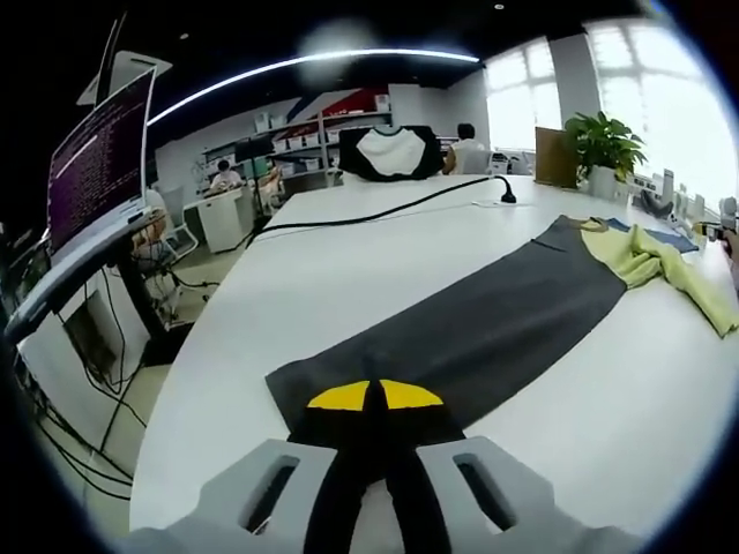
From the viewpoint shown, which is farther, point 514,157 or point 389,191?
point 514,157

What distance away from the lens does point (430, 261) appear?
25.0 centimetres

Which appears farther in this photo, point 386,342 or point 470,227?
point 470,227

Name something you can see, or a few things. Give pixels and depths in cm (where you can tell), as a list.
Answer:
- long white worktop [380, 254]: 28.0 cm
- dark grey panel [484, 329]: 14.9 cm
- black cable [380, 214]
- yellow garment [676, 266]

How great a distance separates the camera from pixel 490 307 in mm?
170

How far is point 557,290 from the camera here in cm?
17.4

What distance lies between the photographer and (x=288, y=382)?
12.5 centimetres

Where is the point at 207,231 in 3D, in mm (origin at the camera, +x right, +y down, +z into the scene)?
(-2246, -563, 2588)

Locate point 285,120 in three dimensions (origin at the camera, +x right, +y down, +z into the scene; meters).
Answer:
(-1.930, -3.211, 4.077)

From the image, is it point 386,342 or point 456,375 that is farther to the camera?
point 386,342

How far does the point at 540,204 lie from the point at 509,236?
29.0 centimetres

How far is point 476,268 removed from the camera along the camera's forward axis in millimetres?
228

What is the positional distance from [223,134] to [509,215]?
18.972 feet

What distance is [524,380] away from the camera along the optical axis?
4.25 inches

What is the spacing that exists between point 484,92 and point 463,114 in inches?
33.98

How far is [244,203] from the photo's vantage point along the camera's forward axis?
10.184ft

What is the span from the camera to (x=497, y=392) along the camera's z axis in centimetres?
10.6

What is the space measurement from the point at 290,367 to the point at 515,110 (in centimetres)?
414.4
